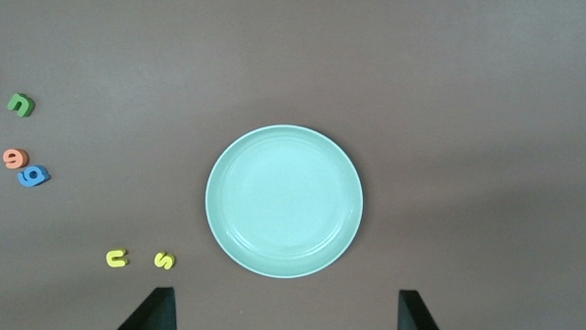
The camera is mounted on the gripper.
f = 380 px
The gripper tips — how far from the green plate near (x=283, y=201)? Tell me briefly.
Answer: Straight-line range from the fingertips to the green plate near (x=283, y=201): 0.336 m.
